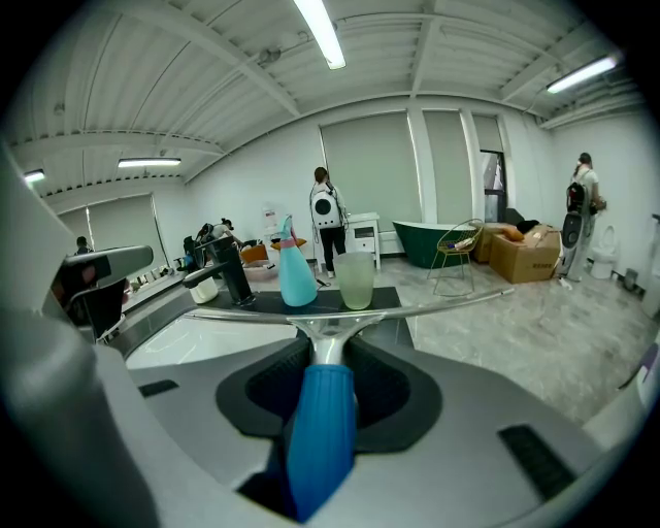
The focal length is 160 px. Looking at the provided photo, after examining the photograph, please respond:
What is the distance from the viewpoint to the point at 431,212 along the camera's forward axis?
2206 mm

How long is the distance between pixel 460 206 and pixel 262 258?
385.1 cm

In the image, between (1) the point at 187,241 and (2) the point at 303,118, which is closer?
(2) the point at 303,118

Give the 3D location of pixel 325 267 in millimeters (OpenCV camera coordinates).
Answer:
(-59, 91, 2489)

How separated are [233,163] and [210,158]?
667 mm

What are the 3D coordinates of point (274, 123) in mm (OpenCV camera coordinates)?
(-955, -2450, 2122)

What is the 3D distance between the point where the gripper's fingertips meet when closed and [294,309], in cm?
22.6

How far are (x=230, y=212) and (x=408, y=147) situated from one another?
12.612 feet

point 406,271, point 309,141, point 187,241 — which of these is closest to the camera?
point 406,271

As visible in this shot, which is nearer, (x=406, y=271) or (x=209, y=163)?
(x=406, y=271)

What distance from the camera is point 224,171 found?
2876 millimetres

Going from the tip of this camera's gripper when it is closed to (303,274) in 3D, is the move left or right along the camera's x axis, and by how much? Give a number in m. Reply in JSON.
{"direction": "left", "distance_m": 0.046}

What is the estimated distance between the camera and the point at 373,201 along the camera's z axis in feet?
8.241

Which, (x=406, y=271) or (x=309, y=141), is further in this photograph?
(x=309, y=141)

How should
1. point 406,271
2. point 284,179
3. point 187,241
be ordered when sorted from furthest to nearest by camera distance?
point 187,241 → point 284,179 → point 406,271

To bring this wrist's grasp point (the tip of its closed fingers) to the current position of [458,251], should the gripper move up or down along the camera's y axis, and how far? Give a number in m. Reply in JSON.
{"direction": "up", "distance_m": 0.161}

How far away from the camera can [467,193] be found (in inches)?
77.55

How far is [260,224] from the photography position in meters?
3.089

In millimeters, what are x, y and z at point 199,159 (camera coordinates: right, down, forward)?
(-3097, -2459, 2666)

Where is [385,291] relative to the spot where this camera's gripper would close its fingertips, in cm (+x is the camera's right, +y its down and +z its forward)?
(13.2, 1.2, 22.5)

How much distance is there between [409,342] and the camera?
0.194 meters

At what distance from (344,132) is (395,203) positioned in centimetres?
151.1

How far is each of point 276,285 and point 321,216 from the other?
1236 millimetres

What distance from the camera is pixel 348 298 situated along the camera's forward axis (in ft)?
0.949

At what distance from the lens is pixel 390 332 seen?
220 millimetres

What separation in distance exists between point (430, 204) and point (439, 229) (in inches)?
31.19

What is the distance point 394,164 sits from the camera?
7.255ft
